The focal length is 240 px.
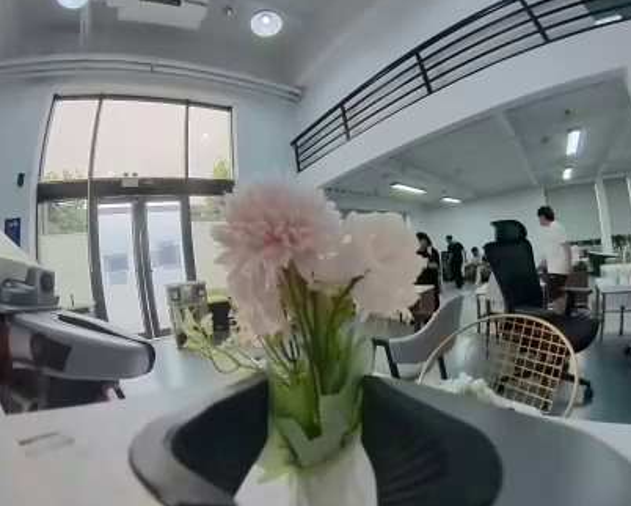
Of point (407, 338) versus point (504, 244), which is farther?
point (504, 244)

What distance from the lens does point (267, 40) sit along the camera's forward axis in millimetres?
3961

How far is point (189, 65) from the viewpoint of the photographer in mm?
3402

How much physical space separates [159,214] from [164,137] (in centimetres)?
146.8

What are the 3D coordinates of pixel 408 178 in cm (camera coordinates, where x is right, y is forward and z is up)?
(195.0, 466.8, 156.9)

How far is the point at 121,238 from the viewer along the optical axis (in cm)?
330.6

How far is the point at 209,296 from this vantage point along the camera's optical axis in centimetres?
401.8

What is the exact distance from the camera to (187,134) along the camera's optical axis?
3932mm

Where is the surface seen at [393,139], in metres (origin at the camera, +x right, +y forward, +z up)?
(1.035, 2.924, 1.527)

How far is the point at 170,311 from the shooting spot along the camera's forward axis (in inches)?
120.96

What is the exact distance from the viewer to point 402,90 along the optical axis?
2.860 metres

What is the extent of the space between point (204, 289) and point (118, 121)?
3514 mm

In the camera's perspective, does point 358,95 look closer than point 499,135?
No

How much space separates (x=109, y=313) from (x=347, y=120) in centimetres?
507.2

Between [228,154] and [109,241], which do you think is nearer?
[109,241]

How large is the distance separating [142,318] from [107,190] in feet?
7.263

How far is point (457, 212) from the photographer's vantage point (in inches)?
248.74

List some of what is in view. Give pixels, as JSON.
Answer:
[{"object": "green stems", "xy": [311, 368]}, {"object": "flowers", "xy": [281, 234]}]
